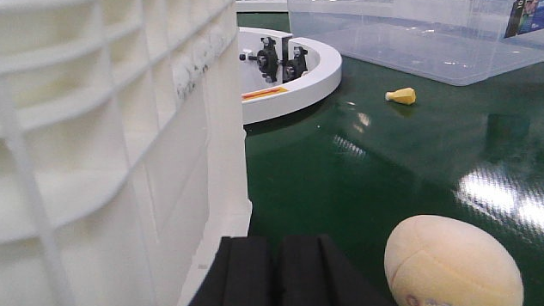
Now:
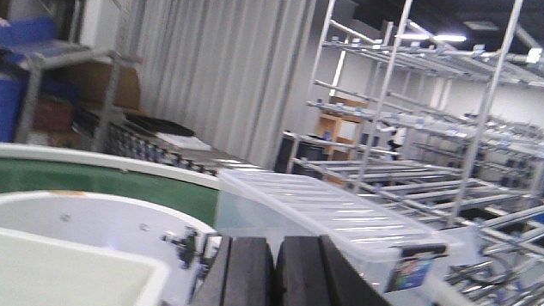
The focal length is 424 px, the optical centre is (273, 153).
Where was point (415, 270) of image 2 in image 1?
[540, 6]
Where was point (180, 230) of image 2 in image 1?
[256, 44]
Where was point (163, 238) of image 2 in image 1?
[243, 58]
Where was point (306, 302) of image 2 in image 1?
on the gripper
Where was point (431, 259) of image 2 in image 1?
out of view
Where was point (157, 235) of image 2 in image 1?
[233, 54]
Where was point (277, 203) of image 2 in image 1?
out of view
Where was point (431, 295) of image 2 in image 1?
out of view
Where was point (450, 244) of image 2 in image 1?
out of view
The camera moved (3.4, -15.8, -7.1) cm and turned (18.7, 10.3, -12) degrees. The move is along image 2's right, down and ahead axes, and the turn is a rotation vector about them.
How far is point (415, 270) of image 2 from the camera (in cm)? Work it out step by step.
In image 1: (540, 6)
Lens distortion: small
Without the rotation = (540, 6) rotated by (-18.7, -10.3, 12) degrees = (444, 199)
Disparity in y = 199 - 270 = -71 px
Pixels from centre = 199 - 153 = 46 px
Depth = (focal length × move down - pixels from centre × move ahead) / disparity = (424 × (-15.8) - 46 × (-7.1)) / (-71) = (-6699.2 - (-326.6)) / (-71) = -6372.6 / (-71) = 89.8 cm
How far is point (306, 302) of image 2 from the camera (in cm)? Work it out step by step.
In image 1: it moves with the camera, so can't triangulate
Estimated depth ≈ 9.0 cm
